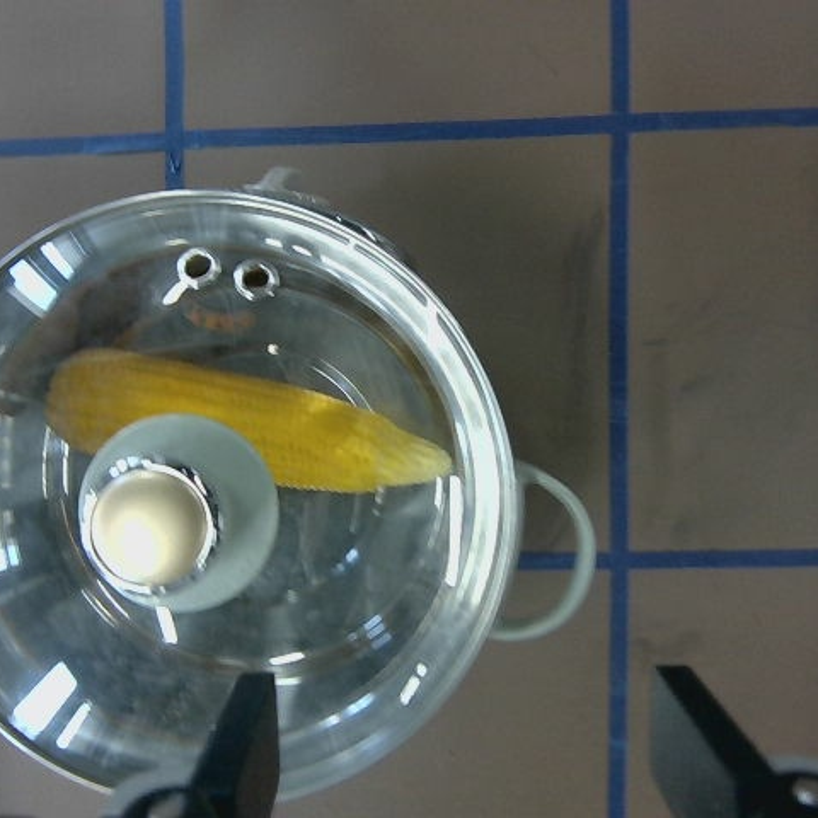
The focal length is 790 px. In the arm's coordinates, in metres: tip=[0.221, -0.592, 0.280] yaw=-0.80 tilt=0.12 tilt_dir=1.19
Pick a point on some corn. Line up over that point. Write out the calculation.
Corn: pixel (322, 443)
Spot straight below the gripper: (453, 565)
Offset right in the image ≈ -0.055 m
Offset up in the image ≈ 0.048 m
Image right, in the arm's axes = (cos(yaw), sin(yaw)) = (cos(-0.80), sin(-0.80)) = (0.697, -0.717)
Image up, in the arm's axes = (-sin(yaw), cos(yaw)) = (0.717, 0.697)
Move = offset right * image right + offset up * image up = -0.055 * (0.697, -0.717) + 0.048 * (0.717, 0.697) = (-0.004, 0.073) m
New position = tip + move = (0.221, -0.592) + (-0.004, 0.073) = (0.217, -0.519) m
Length of the move = sqrt((-0.004)^2 + 0.073^2) = 0.073 m
Lined up before moving (within 0.02 m)? 0.073 >= 0.02, so no
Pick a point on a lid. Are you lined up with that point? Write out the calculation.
Lid: pixel (205, 455)
Spot straight below the gripper: (453, 565)
Offset right in the image ≈ -0.080 m
Offset up in the image ≈ 0.047 m
Image right, in the arm's axes = (cos(yaw), sin(yaw)) = (cos(-0.80), sin(-0.80)) = (0.697, -0.717)
Image up, in the arm's axes = (-sin(yaw), cos(yaw)) = (0.717, 0.697)
Move = offset right * image right + offset up * image up = -0.080 * (0.697, -0.717) + 0.047 * (0.717, 0.697) = (-0.022, 0.090) m
New position = tip + move = (0.221, -0.592) + (-0.022, 0.090) = (0.199, -0.502) m
Length of the move = sqrt((-0.022)^2 + 0.090^2) = 0.093 m
Lined up (within 0.02 m)? 0.093 >= 0.02, so no
